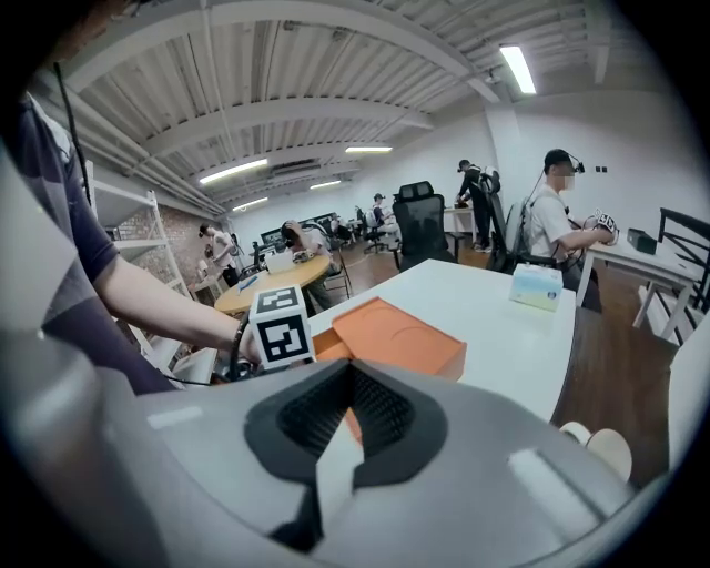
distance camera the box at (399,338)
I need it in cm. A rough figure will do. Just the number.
28

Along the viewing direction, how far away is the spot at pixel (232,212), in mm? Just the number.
4505

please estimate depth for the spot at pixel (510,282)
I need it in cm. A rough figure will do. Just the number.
43

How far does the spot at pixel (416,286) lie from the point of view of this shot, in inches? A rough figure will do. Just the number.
23

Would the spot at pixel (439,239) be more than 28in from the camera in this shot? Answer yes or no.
Yes

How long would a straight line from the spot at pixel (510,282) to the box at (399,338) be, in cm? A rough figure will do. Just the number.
46

